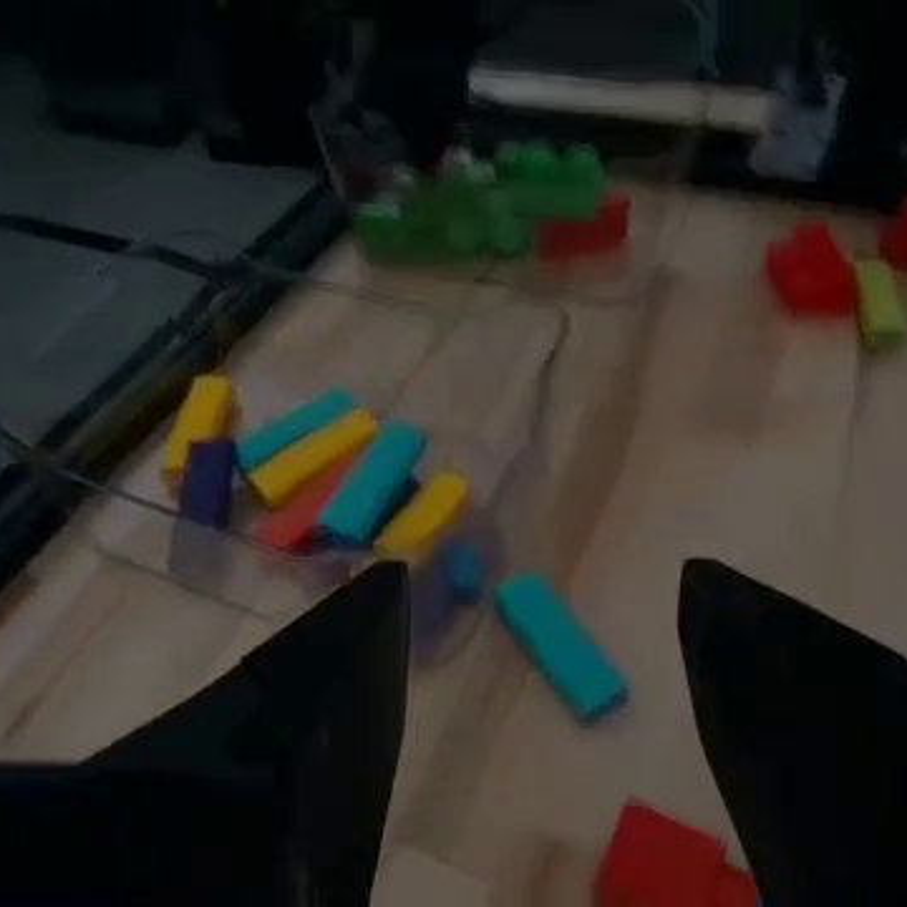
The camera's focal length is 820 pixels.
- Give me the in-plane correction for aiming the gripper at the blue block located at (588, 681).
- 3.6 cm right / 15.3 cm down.
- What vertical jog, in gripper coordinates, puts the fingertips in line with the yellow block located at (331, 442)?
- 9.0 cm down.
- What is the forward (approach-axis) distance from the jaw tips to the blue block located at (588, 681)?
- 20.0 cm.
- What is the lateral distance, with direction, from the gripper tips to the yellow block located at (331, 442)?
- 9.4 cm left.
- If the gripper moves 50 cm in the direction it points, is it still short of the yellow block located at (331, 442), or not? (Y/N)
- N.
